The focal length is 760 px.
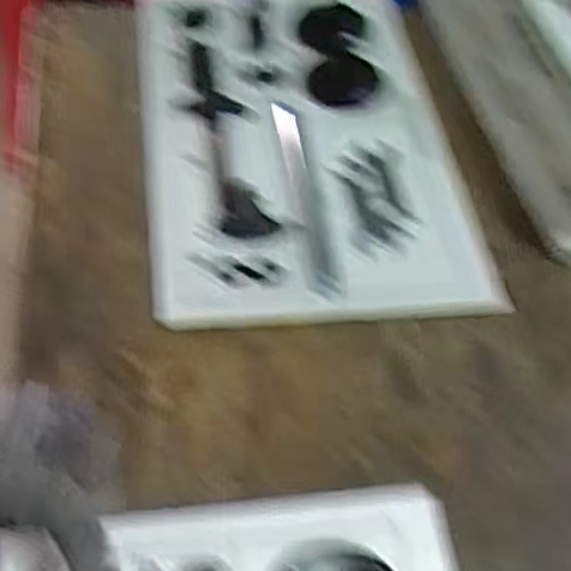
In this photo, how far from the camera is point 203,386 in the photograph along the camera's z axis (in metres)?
0.448

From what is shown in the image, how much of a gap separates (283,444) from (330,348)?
67 mm

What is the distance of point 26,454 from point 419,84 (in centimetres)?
44.5

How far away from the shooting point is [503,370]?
47.4 cm

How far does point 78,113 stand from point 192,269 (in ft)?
0.481

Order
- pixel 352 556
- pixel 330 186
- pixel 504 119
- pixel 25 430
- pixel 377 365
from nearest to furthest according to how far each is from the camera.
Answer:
pixel 25 430
pixel 352 556
pixel 377 365
pixel 330 186
pixel 504 119

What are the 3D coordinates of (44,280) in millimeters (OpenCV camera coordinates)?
(-151, -3, 482)

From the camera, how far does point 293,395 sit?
450 millimetres

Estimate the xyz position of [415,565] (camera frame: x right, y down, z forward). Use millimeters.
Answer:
(67, 145, 389)

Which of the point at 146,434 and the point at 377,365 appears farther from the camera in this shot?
the point at 377,365

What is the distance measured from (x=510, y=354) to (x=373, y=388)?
9.5 centimetres

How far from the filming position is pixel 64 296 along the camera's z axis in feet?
1.584

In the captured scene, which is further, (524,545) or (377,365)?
(377,365)

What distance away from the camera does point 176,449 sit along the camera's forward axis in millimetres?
441

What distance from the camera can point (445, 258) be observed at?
504 mm

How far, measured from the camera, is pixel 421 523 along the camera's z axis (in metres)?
0.400

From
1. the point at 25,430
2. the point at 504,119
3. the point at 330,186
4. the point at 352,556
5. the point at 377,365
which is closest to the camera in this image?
the point at 25,430

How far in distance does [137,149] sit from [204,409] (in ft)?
0.642

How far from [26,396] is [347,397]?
0.189m

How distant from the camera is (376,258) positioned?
518 millimetres

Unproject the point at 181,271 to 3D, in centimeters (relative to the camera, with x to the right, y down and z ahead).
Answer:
(-6.6, -0.9, 48.4)

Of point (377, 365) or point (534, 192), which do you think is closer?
point (377, 365)

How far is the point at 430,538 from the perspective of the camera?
0.398 metres
